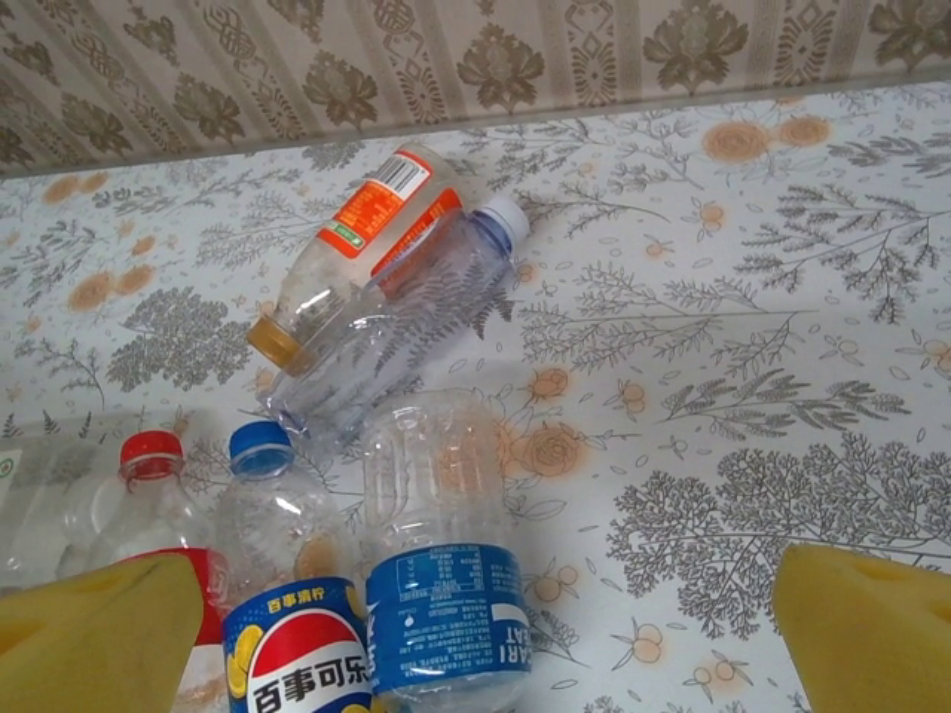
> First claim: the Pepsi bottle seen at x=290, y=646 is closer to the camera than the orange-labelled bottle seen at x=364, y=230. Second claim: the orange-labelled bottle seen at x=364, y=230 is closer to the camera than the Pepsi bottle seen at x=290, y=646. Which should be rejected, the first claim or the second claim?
The second claim
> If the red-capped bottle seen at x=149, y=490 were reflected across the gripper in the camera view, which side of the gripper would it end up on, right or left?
Right
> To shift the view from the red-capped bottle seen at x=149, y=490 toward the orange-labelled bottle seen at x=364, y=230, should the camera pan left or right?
Right
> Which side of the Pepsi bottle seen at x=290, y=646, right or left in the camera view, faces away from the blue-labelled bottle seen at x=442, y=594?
Left
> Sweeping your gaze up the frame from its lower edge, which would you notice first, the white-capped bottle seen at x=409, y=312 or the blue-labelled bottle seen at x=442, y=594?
The blue-labelled bottle
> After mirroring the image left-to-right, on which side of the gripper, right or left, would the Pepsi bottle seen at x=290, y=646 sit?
Right
